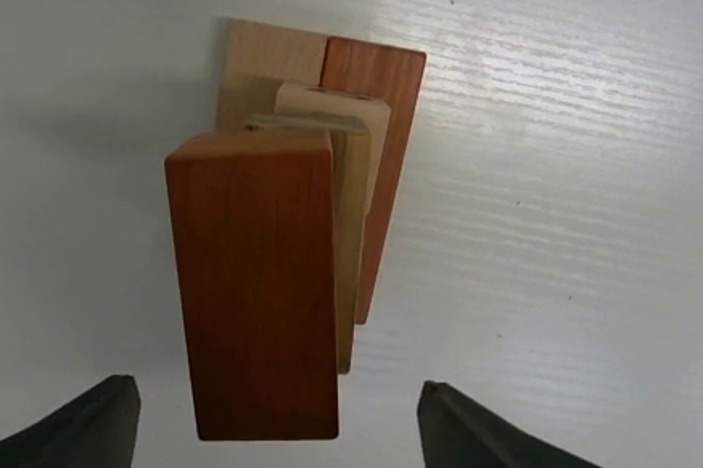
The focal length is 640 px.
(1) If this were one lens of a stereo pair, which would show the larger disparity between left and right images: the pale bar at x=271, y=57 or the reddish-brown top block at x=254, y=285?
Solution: The reddish-brown top block
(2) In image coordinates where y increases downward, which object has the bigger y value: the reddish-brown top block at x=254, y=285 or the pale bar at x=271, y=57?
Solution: The reddish-brown top block
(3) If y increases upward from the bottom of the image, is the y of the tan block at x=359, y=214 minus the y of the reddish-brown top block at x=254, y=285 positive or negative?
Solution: Positive
